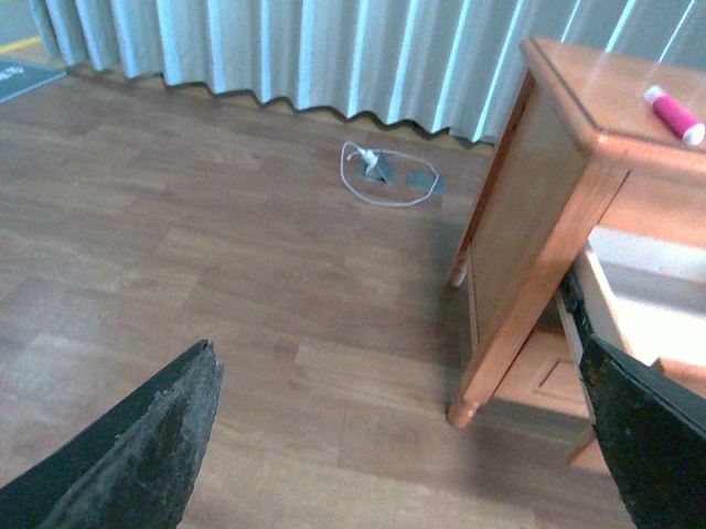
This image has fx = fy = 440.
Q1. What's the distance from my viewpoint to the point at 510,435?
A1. It's about 0.73 m away.

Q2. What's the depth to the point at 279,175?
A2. About 1.30 m from the camera.

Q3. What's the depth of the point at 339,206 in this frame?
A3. Somewhere near 1.21 m.

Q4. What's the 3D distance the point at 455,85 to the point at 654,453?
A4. Somewhere around 1.71 m.

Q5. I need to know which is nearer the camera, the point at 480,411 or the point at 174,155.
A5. The point at 480,411.

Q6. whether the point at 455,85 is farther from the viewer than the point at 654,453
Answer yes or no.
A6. yes

